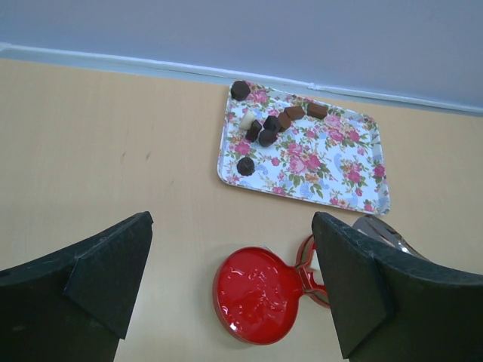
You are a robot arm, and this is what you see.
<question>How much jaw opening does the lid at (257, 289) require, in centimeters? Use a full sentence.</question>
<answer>To grasp the lid at (257, 289), the gripper must open about 11.1 centimeters.</answer>
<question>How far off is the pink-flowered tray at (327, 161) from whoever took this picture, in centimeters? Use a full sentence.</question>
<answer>From the lens, the pink-flowered tray at (327, 161) is about 50.7 centimeters away.</answer>
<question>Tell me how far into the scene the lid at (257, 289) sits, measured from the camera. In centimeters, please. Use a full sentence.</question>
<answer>The lid at (257, 289) lies at roughly 35.6 centimeters from the camera.</answer>
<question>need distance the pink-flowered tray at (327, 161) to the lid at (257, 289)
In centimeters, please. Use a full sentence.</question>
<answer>The pink-flowered tray at (327, 161) and the lid at (257, 289) sit about 25.8 centimeters from each other.</answer>
